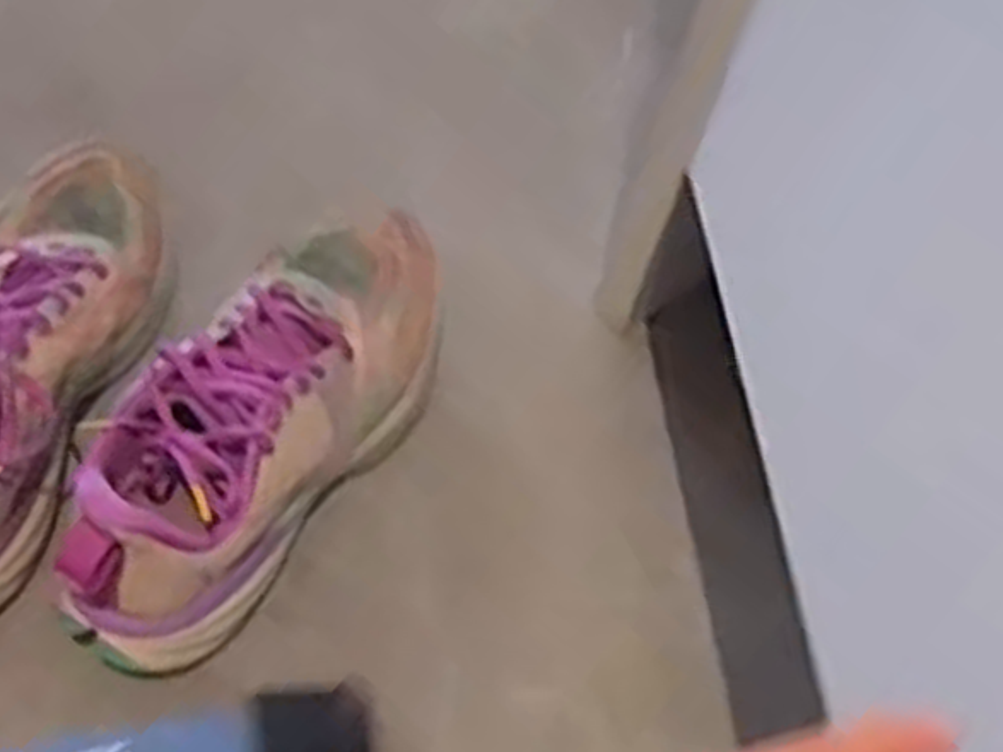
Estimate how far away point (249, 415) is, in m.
0.593
